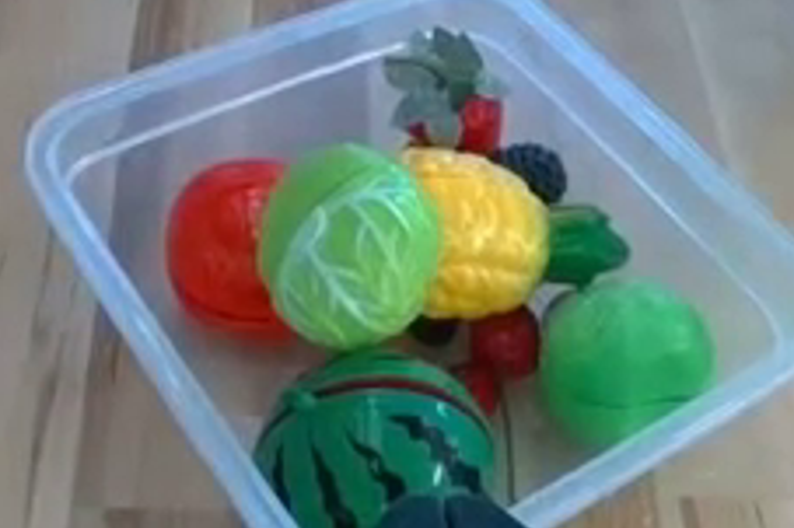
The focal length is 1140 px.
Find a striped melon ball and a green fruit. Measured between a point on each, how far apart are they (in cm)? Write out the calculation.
Striped melon ball: pixel (376, 435), depth ≈ 27.5 cm
Green fruit: pixel (351, 229), depth ≈ 28.4 cm
Gap in the image plane ≈ 5.1 cm
Depth gap = 28.4 - 27.5 = 0.9 cm
Total distance = √(gap in the image plane² + depth gap²) = √(5.1² + 0.9²) = 5.2 cm
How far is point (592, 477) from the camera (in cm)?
27.3
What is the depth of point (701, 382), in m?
0.323
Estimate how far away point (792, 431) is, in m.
0.375
